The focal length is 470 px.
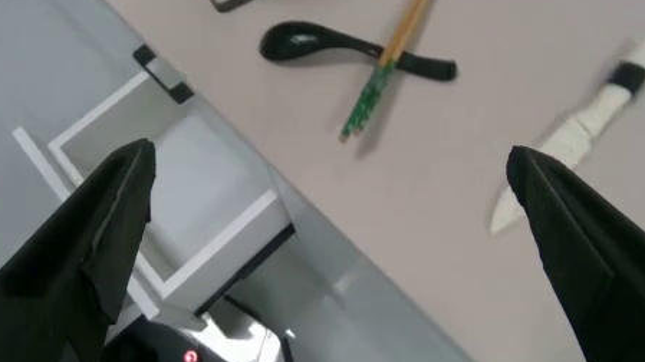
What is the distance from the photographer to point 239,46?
376 millimetres

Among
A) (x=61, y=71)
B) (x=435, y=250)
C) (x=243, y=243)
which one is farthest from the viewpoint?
(x=61, y=71)

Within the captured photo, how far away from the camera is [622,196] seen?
32.0 centimetres

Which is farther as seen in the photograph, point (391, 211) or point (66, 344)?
point (391, 211)

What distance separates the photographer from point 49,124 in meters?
1.231

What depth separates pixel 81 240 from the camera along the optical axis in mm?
82

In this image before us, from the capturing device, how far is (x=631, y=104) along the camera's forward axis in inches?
13.79

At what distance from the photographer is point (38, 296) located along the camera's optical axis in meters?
0.072

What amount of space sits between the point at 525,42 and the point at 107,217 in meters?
0.369

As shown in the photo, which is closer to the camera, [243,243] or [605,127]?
[605,127]

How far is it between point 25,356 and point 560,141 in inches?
13.76

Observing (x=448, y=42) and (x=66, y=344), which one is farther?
(x=448, y=42)

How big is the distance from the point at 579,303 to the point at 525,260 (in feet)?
0.738

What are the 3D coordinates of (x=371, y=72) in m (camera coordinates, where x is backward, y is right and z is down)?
(-0.364, 0.038, -0.085)

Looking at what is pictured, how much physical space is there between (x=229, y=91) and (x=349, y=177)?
0.118 meters

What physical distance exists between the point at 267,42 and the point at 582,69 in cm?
24.4

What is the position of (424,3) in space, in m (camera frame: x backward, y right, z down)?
(-0.386, 0.084, -0.147)

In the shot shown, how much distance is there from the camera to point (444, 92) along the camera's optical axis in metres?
0.355

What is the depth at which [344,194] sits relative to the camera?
1.057 feet

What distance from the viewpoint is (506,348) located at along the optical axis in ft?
0.923

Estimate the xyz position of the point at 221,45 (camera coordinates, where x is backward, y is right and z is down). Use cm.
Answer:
(-37.6, -8.3, -11.2)

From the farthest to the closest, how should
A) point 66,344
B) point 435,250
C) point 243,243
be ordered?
point 243,243 > point 435,250 > point 66,344

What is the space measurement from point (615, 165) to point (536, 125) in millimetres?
57
